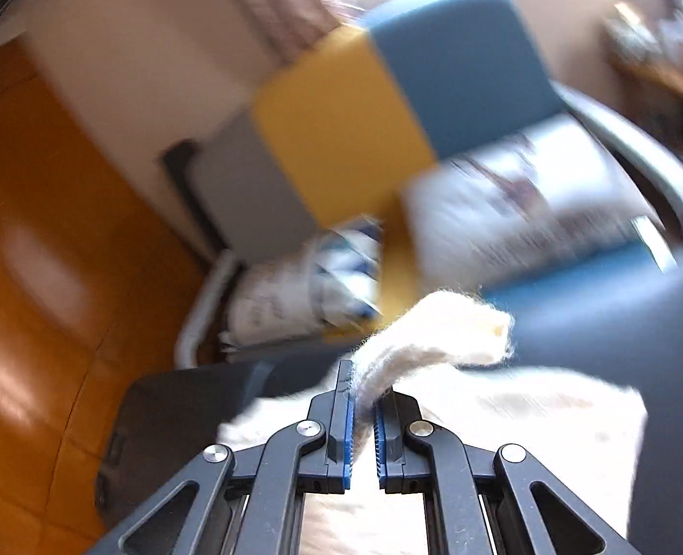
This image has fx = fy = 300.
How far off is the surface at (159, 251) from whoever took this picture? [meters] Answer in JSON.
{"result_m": 1.360}
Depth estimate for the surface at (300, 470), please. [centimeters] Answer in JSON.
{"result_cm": 6.6}
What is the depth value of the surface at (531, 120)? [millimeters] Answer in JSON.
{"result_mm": 547}
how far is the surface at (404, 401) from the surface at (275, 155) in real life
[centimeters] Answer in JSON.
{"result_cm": 84.0}
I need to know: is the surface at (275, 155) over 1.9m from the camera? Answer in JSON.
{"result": false}
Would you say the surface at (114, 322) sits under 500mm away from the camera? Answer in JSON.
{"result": false}
